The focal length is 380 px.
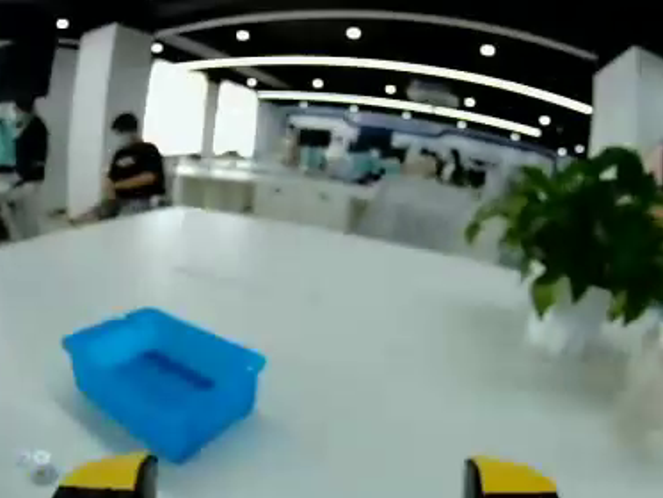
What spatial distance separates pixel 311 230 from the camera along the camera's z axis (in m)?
1.09

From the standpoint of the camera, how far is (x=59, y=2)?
8.762ft

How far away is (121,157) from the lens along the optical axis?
206.5cm

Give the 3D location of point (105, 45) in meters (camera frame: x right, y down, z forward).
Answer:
(-2.395, -2.299, 3.153)

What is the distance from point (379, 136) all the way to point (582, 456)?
16.878 feet

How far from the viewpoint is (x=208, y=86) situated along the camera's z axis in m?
5.36

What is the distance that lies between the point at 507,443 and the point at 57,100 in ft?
16.89

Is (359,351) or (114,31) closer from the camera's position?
(359,351)

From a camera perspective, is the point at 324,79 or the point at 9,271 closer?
the point at 9,271

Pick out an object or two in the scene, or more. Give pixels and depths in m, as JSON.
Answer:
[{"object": "washers", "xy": [32, 459], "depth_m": 0.184}]

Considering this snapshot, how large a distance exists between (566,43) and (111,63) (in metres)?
4.66

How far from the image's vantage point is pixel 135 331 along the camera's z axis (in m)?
0.37

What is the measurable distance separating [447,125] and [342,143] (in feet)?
4.83

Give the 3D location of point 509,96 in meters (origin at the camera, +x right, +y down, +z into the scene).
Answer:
(2.401, -2.069, 4.398)

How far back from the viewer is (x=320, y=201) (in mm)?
2871

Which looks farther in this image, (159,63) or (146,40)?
(159,63)

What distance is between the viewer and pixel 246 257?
75.8 cm

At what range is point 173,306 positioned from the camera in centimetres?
48.7
